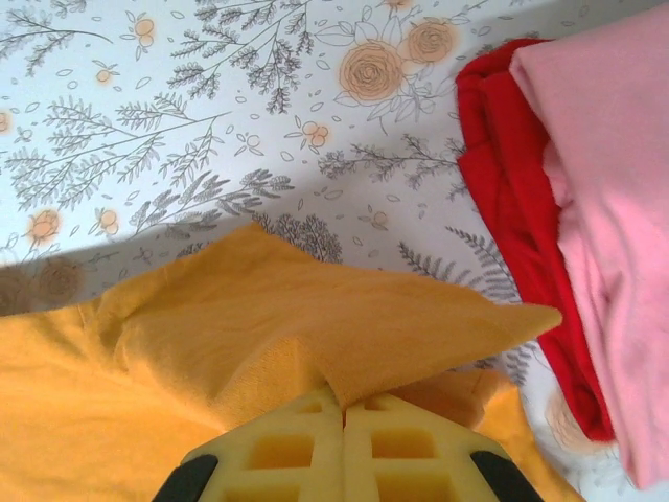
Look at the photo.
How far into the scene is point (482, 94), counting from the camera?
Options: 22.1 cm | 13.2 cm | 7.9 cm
22.1 cm
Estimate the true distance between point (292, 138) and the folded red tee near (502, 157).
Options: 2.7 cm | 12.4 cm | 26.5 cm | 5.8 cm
12.4 cm
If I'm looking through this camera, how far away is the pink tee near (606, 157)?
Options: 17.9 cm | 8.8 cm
17.9 cm
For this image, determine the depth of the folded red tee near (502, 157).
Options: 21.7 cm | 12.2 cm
21.7 cm
